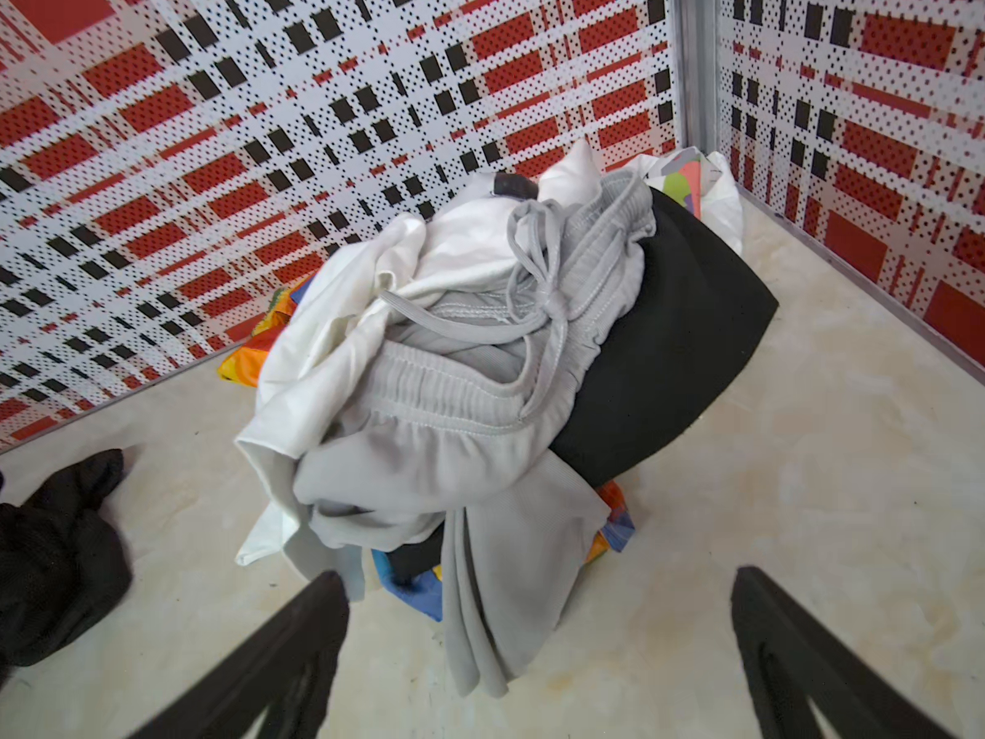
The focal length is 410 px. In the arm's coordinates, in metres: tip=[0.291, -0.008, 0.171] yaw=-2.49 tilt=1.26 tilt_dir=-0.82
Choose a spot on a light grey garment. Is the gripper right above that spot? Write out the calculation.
Light grey garment: at (457, 411)
Going straight down, the gripper lands at: (638, 705)
Offset right in the image ≈ -0.055 m
Offset up in the image ≈ 0.095 m
Image right, in the arm's axes = (cos(yaw), sin(yaw)) = (cos(-2.49), sin(-2.49)) = (-0.795, -0.606)
Image up, in the arm's axes = (-sin(yaw), cos(yaw)) = (0.606, -0.795)
Move = offset right · image right + offset up · image up = -0.055 · (-0.795, -0.606) + 0.095 · (0.606, -0.795) = (0.101, -0.042) m
New position = tip + move = (0.291, -0.008) + (0.101, -0.042) = (0.392, -0.050) m
Length of the move = √(0.101² + (-0.042)²) = 0.109 m
Lined up (within 0.02 m)? 0.109 ≥ 0.02, so no
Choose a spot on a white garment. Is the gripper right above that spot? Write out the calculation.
White garment: at (403, 260)
Going straight down, the gripper lands at: (638, 705)
Offset right in the image ≈ -0.091 m
Offset up in the image ≈ 0.190 m
Image right, in the arm's axes = (cos(yaw), sin(yaw)) = (cos(-2.49), sin(-2.49)) = (-0.795, -0.606)
Image up, in the arm's axes = (-sin(yaw), cos(yaw)) = (0.606, -0.795)
Move = offset right · image right + offset up · image up = -0.091 · (-0.795, -0.606) + 0.190 · (0.606, -0.795) = (0.187, -0.096) m
New position = tip + move = (0.291, -0.008) + (0.187, -0.096) = (0.478, -0.104) m
Length of the move = √(0.187² + (-0.096)²) = 0.210 m
Lined up (within 0.02 m)? 0.210 ≥ 0.02, so no
